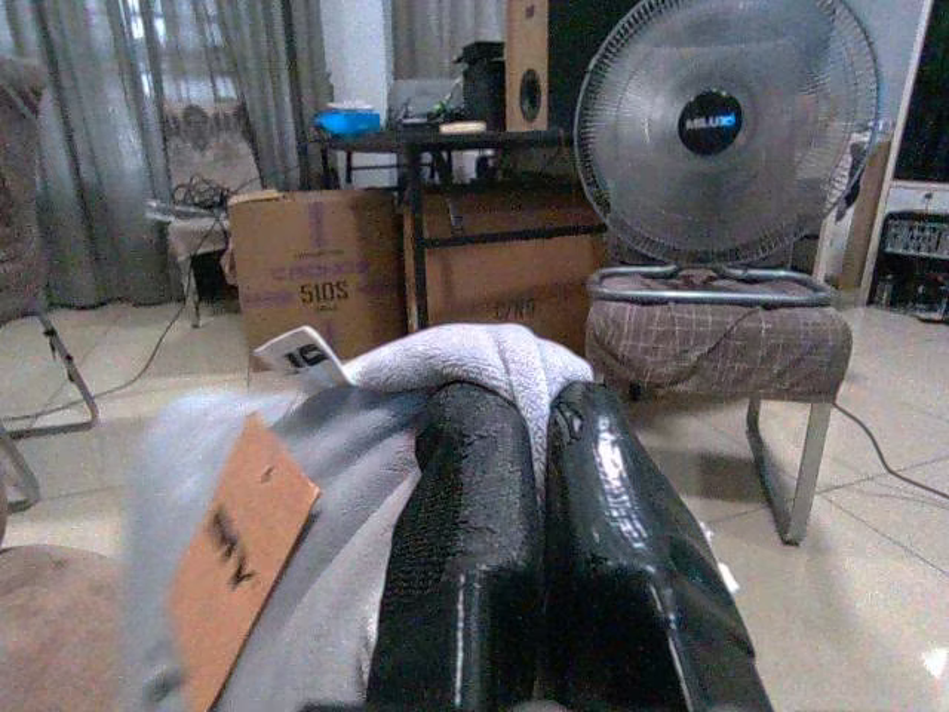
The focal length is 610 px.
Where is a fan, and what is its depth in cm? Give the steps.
Location: (727, 125)
Edge pixels: (577, 152), (869, 152)
Size in the image = 869 − 577 = 292 px
Physical size ≈ 45.0 cm
Distance from the camera = focal length × physical size ÷ size in the image = 610 × 45.0 ÷ 292 = 94.0 cm
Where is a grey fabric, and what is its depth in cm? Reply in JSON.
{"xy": [475, 358], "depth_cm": 8.8}
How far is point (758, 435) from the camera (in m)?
1.312
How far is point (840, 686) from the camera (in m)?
0.780
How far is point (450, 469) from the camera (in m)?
0.069
